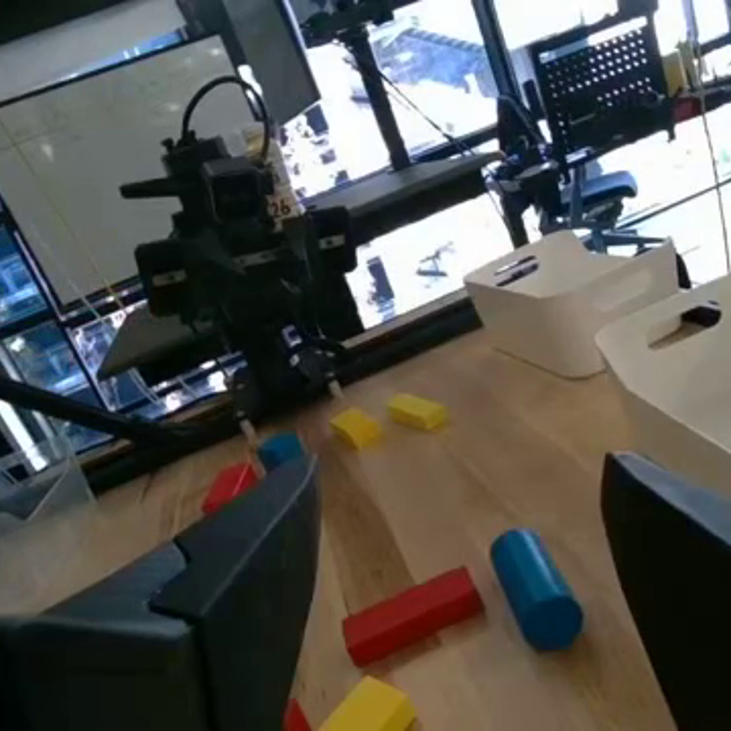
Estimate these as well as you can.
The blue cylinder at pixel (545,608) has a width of 0.028 m.
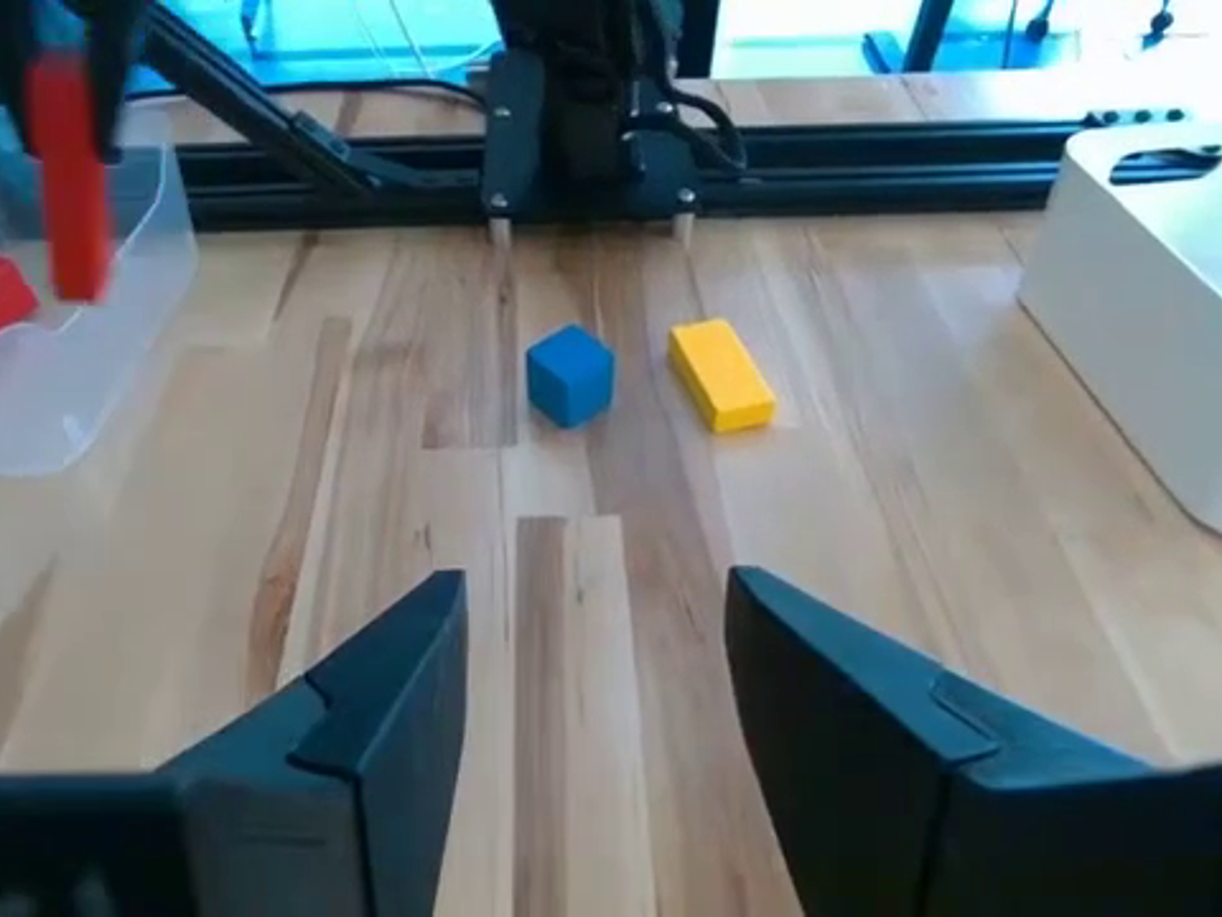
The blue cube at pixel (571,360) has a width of 0.042 m.
